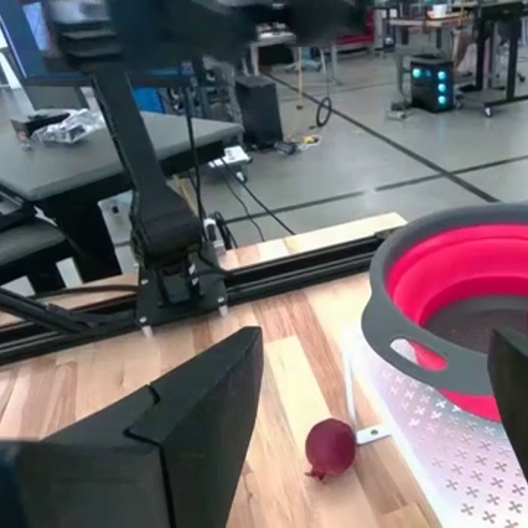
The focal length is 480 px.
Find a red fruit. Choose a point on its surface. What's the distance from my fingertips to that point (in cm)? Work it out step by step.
Where the fingertips would meet: pixel (377, 345), depth ~ 10.9 cm
Red fruit: pixel (329, 440), depth ~ 42.5 cm
Ahead = object depth - fingertip depth = 42.5 - 10.9 = 31.6 cm
Right of the fingertips ~ -1.2 cm
Down from the fingertips ~ 14.0 cm
Total distance = sqrt(ahead**2 + right**2 + down**2) = sqrt(31.6**2 + (-1.2)**2 + 14.0**2) = 34.6 cm
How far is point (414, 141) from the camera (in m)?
4.082
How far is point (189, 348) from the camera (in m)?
0.627
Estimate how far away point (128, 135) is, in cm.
58.2
